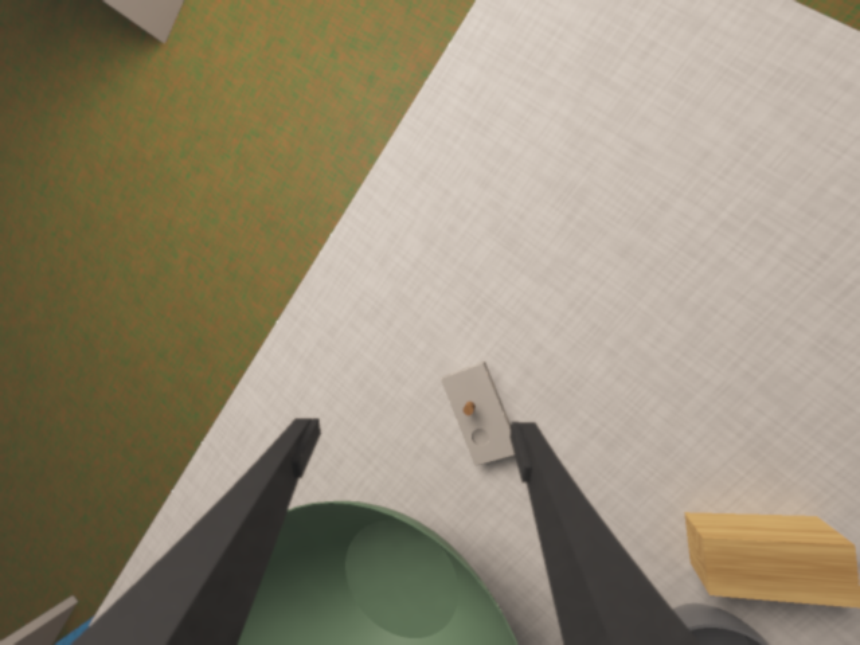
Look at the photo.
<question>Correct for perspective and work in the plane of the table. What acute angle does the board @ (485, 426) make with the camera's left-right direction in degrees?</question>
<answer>67</answer>
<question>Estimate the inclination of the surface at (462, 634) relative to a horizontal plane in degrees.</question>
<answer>48</answer>
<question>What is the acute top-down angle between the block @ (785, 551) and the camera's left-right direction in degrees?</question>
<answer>8</answer>
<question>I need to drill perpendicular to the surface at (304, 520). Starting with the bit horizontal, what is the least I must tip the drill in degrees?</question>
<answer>36</answer>
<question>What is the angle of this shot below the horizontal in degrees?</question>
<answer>74</answer>
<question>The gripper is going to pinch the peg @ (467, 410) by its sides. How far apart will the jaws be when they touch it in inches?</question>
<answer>0.3</answer>
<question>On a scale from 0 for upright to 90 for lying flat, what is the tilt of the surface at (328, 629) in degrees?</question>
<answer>41</answer>
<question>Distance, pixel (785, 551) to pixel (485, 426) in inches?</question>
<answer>8.0</answer>
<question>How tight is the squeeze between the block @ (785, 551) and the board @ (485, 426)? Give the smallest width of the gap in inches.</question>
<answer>5.0</answer>
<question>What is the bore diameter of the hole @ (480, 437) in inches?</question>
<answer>0.6</answer>
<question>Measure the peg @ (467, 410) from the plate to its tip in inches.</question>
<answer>0.5</answer>
